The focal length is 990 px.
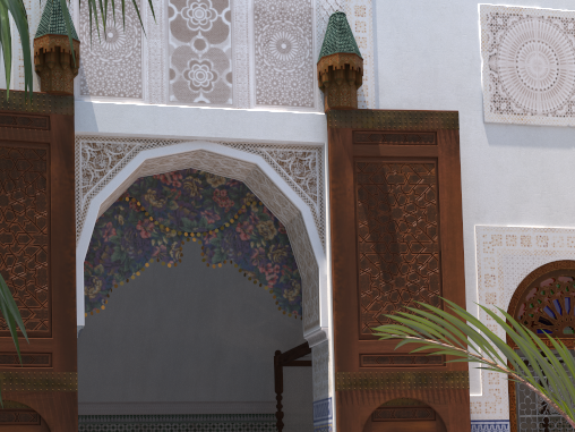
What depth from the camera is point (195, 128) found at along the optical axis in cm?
431

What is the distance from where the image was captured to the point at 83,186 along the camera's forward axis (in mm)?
4143

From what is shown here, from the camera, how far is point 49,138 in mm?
4061

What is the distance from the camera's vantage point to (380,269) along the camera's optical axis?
4296mm

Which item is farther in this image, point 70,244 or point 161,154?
point 161,154

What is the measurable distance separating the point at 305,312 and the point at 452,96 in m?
1.16

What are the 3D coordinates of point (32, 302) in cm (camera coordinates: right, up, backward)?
(-101, -33, -387)

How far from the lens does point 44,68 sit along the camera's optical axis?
163 inches

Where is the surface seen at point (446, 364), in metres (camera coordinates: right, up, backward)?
(0.68, -0.63, -4.24)

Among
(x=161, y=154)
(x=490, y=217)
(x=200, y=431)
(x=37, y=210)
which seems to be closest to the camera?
(x=37, y=210)

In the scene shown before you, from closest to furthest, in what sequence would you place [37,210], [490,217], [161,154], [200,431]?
[37,210] → [161,154] → [490,217] → [200,431]

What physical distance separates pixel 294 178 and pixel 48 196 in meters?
1.07

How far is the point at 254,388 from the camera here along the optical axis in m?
6.92

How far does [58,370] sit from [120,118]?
109 centimetres

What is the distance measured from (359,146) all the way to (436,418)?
1205mm

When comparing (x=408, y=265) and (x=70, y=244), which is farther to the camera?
(x=408, y=265)

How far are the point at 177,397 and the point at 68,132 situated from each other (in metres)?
3.10

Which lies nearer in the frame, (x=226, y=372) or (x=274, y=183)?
(x=274, y=183)

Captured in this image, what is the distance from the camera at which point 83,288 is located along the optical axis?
4033 mm

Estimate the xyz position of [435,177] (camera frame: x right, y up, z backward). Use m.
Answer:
(0.63, 0.15, -4.44)

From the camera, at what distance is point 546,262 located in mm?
4614

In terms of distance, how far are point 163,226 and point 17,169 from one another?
74 cm

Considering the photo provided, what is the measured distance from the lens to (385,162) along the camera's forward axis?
4.42 m
